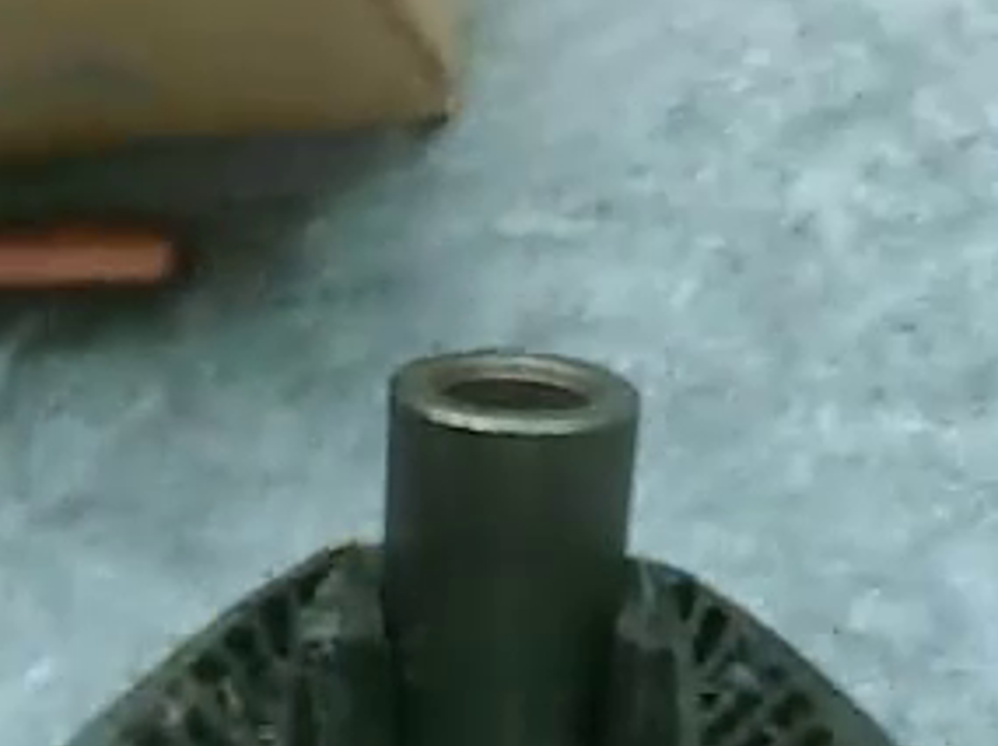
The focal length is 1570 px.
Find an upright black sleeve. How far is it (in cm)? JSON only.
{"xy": [502, 548], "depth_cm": 11.0}
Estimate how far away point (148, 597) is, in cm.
19.5
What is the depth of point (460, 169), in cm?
20.2
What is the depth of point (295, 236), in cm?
20.4
